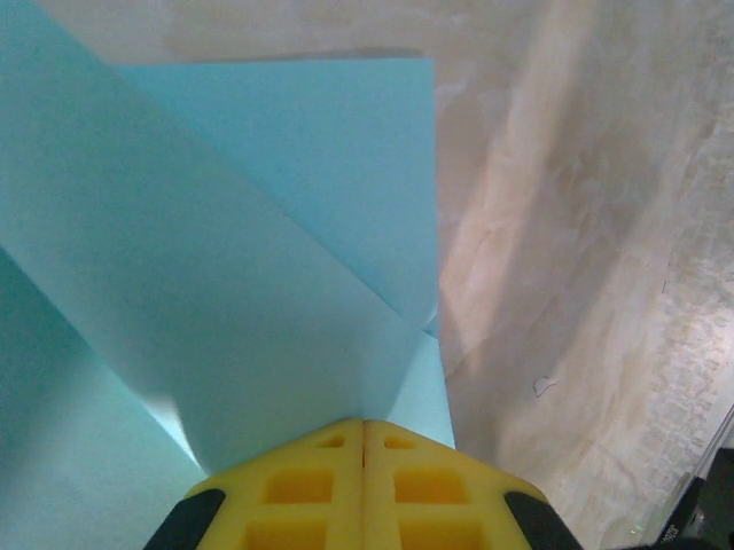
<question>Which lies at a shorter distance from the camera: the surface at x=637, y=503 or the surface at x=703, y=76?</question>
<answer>surface at x=703, y=76</answer>
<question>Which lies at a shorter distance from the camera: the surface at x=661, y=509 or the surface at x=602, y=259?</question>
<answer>surface at x=602, y=259</answer>
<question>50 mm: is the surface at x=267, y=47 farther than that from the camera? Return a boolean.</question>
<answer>true</answer>
